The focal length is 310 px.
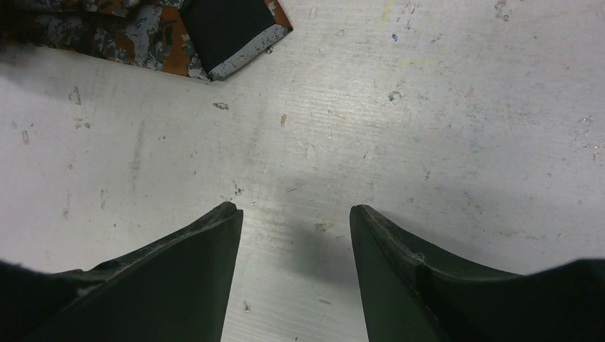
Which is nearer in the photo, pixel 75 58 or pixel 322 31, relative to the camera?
pixel 322 31

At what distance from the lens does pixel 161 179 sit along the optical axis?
0.675 feet

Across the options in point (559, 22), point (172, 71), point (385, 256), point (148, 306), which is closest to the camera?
point (148, 306)

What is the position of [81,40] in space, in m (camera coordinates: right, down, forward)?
(-0.153, -0.091, 0.214)

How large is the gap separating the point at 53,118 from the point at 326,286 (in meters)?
0.235

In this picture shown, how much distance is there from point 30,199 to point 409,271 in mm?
292

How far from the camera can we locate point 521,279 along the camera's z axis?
4.0cm

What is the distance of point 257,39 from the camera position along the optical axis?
17.8cm

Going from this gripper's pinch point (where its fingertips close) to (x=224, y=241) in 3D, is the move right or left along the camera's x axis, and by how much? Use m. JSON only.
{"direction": "left", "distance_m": 0.027}

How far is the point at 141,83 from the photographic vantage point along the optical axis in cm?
21.0

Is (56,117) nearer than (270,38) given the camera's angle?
No

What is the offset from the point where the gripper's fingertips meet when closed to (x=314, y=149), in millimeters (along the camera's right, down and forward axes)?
(11, -30, 27)

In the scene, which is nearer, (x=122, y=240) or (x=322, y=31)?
(x=322, y=31)

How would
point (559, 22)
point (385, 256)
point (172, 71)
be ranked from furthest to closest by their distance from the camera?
point (172, 71) → point (559, 22) → point (385, 256)

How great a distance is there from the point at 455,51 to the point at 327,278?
138 mm

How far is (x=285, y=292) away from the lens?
0.598ft

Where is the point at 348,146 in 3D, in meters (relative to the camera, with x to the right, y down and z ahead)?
(0.027, -0.013, 0.171)

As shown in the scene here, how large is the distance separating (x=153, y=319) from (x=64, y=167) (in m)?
0.224

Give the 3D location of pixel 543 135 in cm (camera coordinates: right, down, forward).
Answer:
(11.5, -1.7, 14.5)

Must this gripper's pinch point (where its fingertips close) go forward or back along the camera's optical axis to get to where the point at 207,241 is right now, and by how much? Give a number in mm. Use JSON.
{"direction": "back", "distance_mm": 49}

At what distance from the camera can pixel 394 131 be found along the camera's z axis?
164 mm

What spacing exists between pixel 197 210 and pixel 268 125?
72 millimetres

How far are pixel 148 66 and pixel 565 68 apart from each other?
229 millimetres

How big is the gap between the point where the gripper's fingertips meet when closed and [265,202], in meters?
0.040

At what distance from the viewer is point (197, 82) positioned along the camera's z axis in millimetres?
197

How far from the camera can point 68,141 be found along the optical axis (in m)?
0.229

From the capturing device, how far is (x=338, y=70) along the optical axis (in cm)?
17.2
